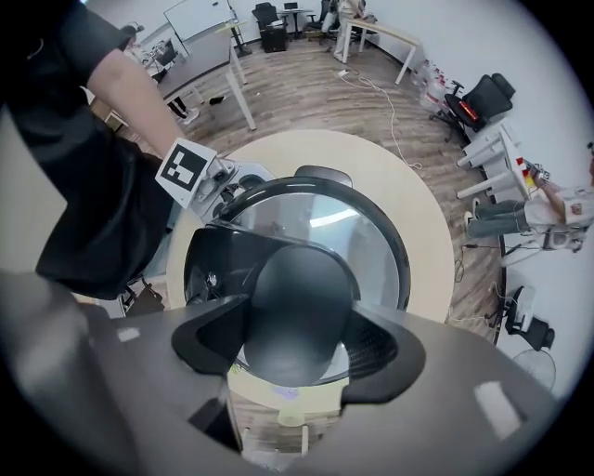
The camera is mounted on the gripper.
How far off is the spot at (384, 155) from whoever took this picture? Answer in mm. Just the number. 381
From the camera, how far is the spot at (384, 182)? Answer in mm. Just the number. 373
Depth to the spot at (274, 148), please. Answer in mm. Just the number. 406
